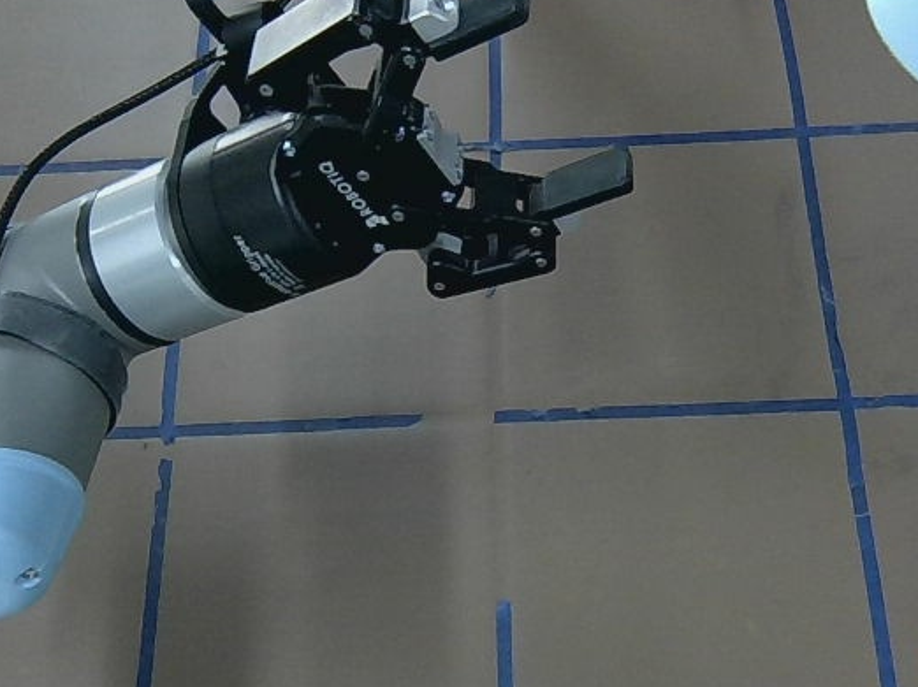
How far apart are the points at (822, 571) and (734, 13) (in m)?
0.487
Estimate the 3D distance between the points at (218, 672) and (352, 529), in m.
0.131
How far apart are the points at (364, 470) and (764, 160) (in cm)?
39.6
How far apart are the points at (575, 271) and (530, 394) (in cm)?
11.0
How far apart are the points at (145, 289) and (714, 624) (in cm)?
45.6
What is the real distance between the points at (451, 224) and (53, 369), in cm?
17.6
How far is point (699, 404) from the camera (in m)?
0.879
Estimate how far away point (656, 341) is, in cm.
90.1
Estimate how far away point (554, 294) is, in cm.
92.0
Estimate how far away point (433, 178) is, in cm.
49.2
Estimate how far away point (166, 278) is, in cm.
51.1
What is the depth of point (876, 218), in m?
0.939
